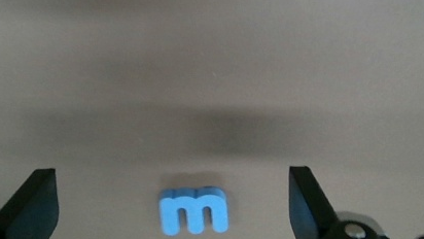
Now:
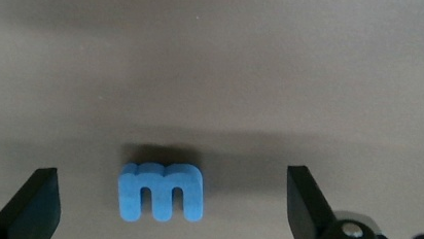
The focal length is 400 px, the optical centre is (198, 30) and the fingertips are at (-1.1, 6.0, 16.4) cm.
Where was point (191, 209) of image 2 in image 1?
[219, 223]
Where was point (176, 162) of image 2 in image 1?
[204, 186]
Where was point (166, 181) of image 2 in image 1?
[198, 202]
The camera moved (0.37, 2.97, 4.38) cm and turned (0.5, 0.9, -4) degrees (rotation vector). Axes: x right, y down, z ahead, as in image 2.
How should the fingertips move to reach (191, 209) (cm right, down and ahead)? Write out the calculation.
Same point in image 1: (219, 223)
Lens distortion: small
Without the rotation = (219, 223) rotated by (-0.5, -0.9, 4) degrees = (199, 228)
Shift in y = 228 − 209 = 19 px
Pixels from centre = 228 − 30 = 198 px
Depth = (focal length × move down − pixels from centre × move ahead) ÷ shift = (400 × 2.97 − 198 × 4.38) ÷ 19 = (1188 − 867.24) ÷ 19 = 320.76 ÷ 19 = 16.9 cm
Right of the camera = (x − centre x) × depth ÷ focal length = (191 − 198) × 16.9 ÷ 400 = -0.3 cm
Down from the camera = (y − centre y) × depth ÷ focal length = (209 − 30) × 16.9 ÷ 400 = 7.6 cm
Offset = (right, down, depth) − fingertips = (-0.3, 7.6, 16.9) − (-1.1, 6.0, 16.4) = (0.8, 1.6, 0.5) cm
Between the fingers? maybe
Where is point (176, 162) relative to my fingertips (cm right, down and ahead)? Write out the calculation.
Same point in image 1: (204, 186)
Lens distortion: small
Without the rotation = (204, 186) rotated by (-0.5, -0.9, 4) degrees = (187, 190)
Shift in y = 190 − 162 = 28 px
Pixels from centre = 190 − 30 = 160 px
Depth = (focal length × move down − pixels from centre × move ahead) ÷ shift = (400 × 2.97 − 160 × 4.38) ÷ 28 = (1188 − 700.8) ÷ 28 = 487.2 ÷ 28 = 17.4 cm
Right of the camera = (x − centre x) × depth ÷ focal length = (176 − 198) × 17.4 ÷ 400 = -1.0 cm
Down from the camera = (y − centre y) × depth ÷ focal length = (162 − 30) × 17.4 ÷ 400 = 5.7 cm
Offset = (right, down, depth) − fingertips = (-1.0, 5.7, 17.4) − (-1.1, 6.0, 16.4) = (0.1, -0.3, 1.0) cm
Between the fingers? maybe
